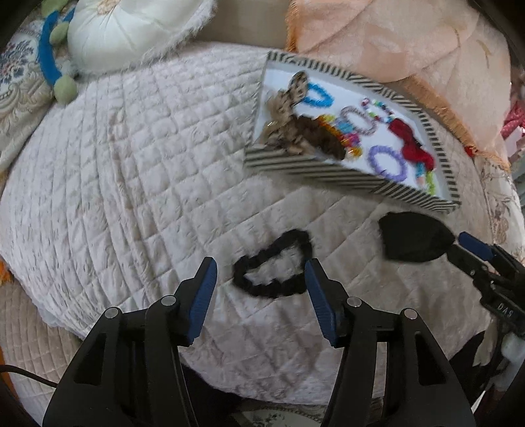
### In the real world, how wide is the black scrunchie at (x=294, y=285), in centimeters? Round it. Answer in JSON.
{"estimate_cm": 4}

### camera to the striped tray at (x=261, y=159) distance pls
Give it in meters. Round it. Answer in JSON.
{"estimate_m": 0.18}

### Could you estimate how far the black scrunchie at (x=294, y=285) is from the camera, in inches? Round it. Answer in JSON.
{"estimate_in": 6}

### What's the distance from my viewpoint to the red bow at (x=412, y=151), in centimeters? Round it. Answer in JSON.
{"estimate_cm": 24}

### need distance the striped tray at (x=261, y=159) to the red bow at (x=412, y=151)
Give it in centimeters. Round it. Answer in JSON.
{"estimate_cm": 24}

